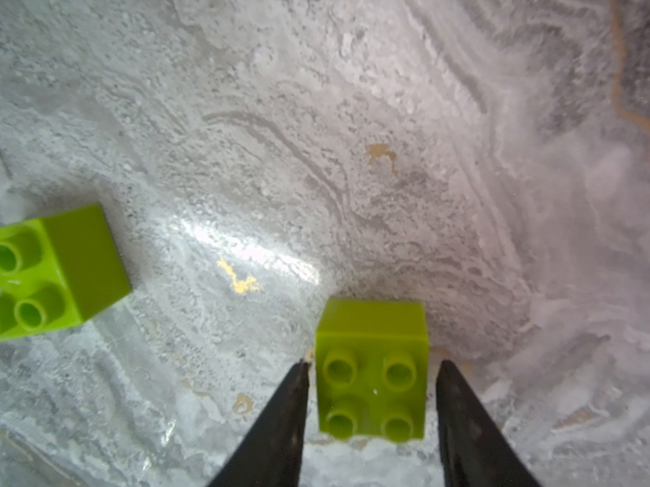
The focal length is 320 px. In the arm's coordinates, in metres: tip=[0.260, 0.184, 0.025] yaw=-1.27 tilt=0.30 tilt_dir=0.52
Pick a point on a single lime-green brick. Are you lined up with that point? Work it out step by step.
Single lime-green brick: at (372, 368)
Spot straight below the gripper: (370, 380)
Error right in the image ~ 0.001 m
Error up in the image ~ 0.009 m
Image right, in the arm's axes = (cos(yaw), sin(yaw)) = (cos(-1.27), sin(-1.27)) = (0.296, -0.955)
Image up, in the arm's axes = (-sin(yaw), cos(yaw)) = (0.955, 0.296)
Move = error right * image right + error up * image up = 0.001 * (0.296, -0.955) + 0.009 * (0.955, 0.296) = (0.009, 0.002) m
Target = tip + move = (0.260, 0.184) + (0.009, 0.002) = (0.269, 0.186) m
Distance to move = sqrt(0.009**2 + 0.002**2) = 0.009 m
Lined up (within 0.02 m)? 0.009 < 0.02, so yes
